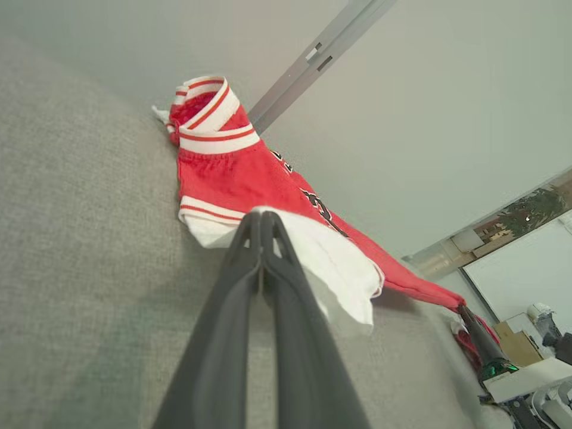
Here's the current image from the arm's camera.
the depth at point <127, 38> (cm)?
Depth: 42.7 cm.
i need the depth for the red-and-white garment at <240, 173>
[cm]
It's about 23.0 cm away.
